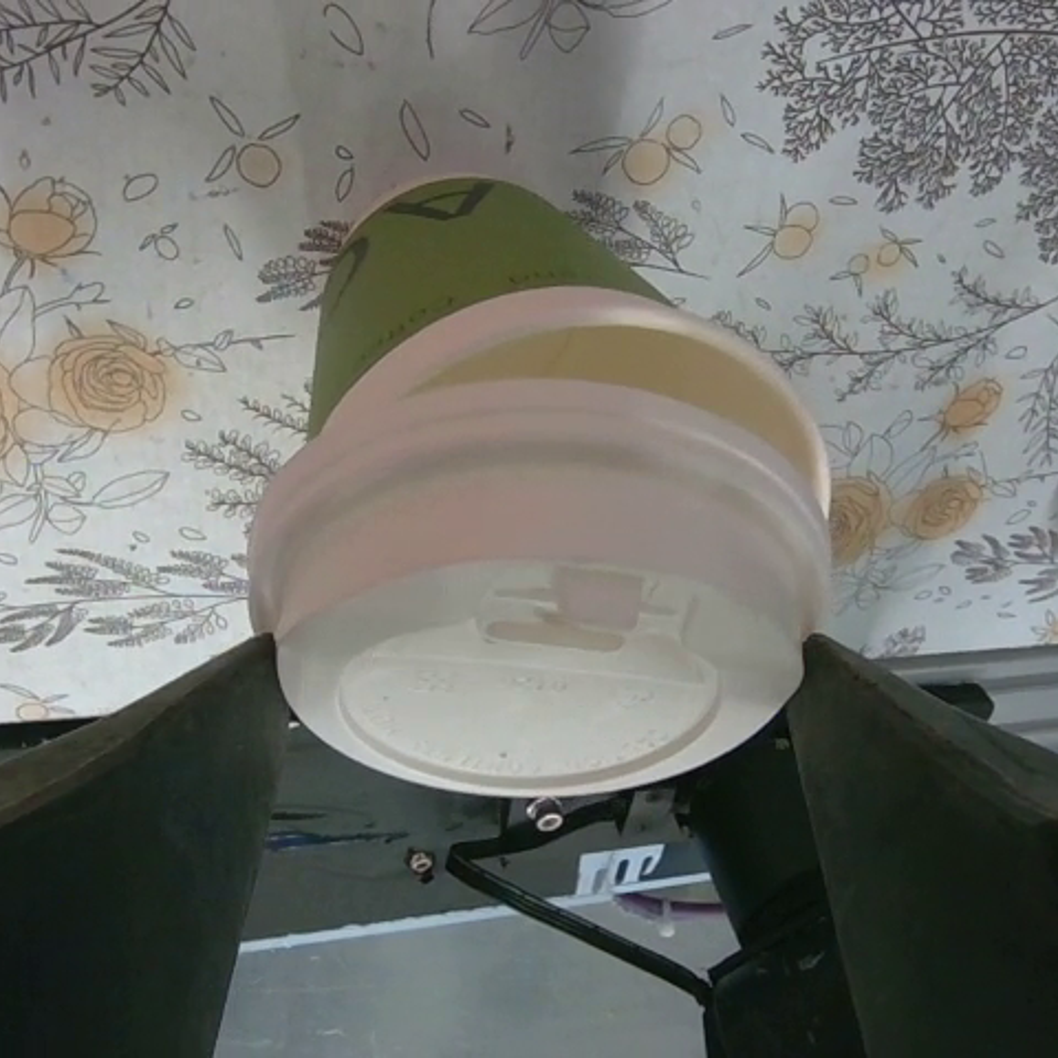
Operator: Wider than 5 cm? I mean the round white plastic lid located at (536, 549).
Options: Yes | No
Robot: Yes
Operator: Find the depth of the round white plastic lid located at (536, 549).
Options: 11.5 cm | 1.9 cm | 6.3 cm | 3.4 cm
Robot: 11.5 cm
